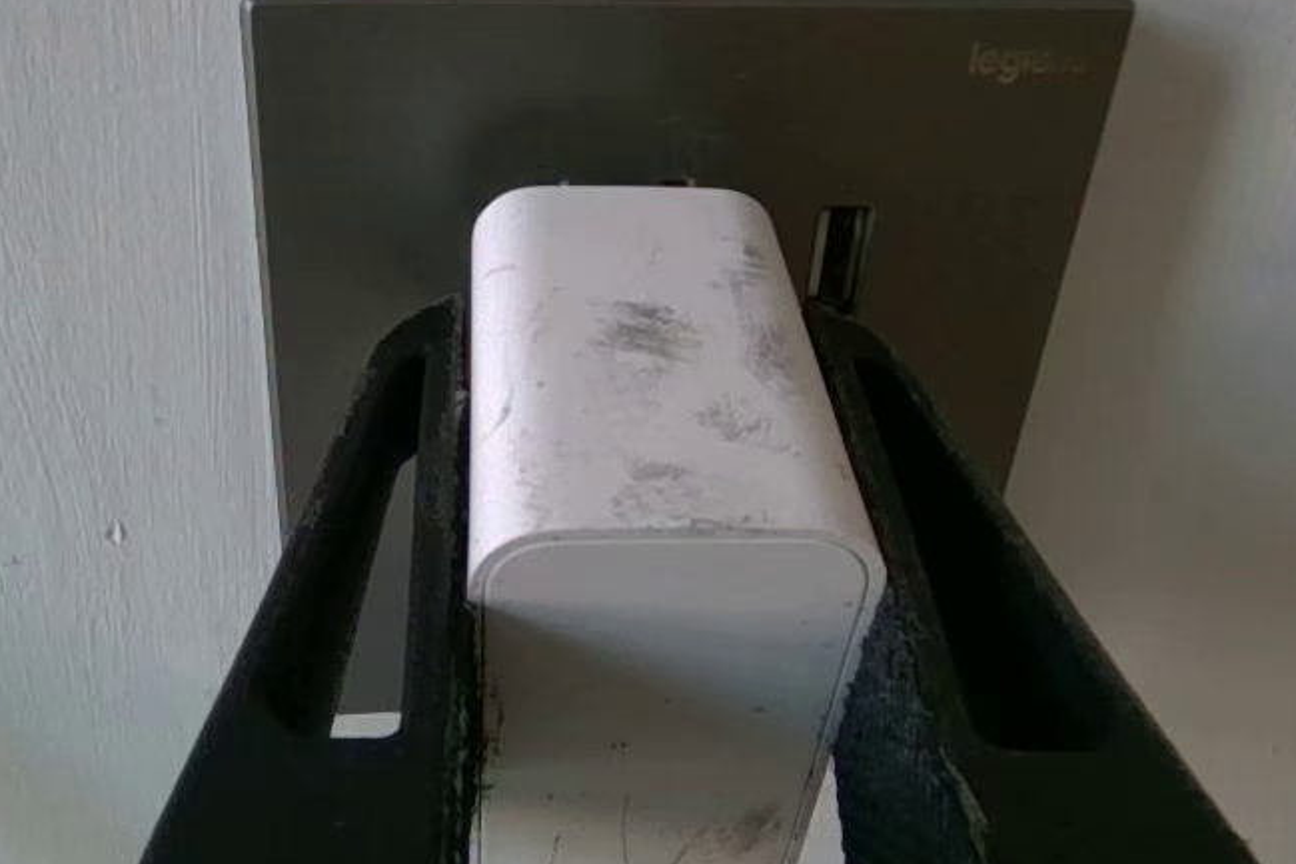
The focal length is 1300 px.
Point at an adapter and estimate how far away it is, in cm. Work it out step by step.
Position in the image: (661, 511)
Endpoints: (468, 570), (885, 570)
Apparent span = 885 - 468 = 417 px
Physical span ≈ 2.9 cm
Distance from the camera = focal length · physical span / apparent span = 1300 · 2.9 / 417 = 9.0 cm
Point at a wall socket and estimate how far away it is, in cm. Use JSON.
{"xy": [422, 112], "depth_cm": 12.3}
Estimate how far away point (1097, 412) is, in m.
0.156
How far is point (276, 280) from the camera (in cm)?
13.0
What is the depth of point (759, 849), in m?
0.110
